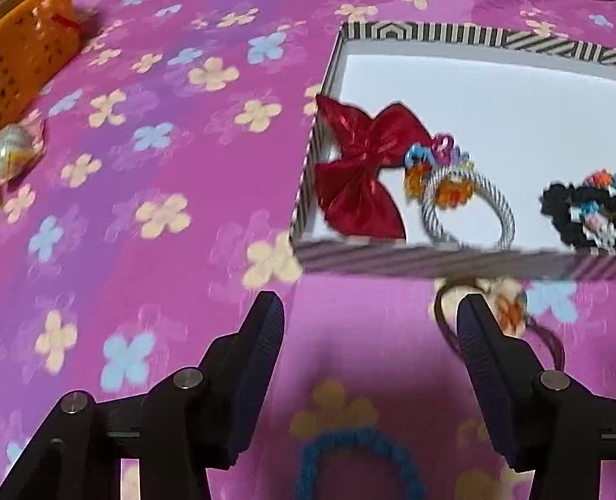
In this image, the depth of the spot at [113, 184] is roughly 289 mm.
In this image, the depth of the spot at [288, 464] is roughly 173 mm.
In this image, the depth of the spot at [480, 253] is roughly 180 mm.
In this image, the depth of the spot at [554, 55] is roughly 283 mm.
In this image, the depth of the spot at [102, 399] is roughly 200 mm.
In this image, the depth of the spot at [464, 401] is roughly 176 mm.
